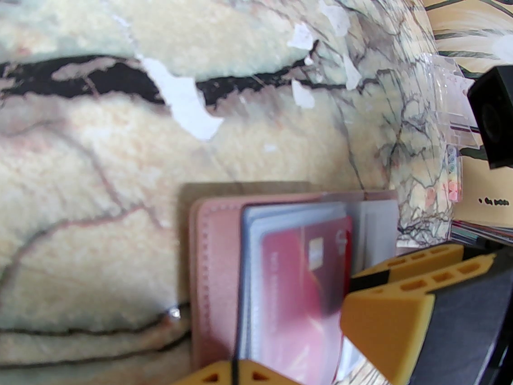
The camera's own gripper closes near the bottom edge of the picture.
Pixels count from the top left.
Query: Say how far the tool tip is from the red credit card at column 306, row 260.
Result: roughly 4.6 cm
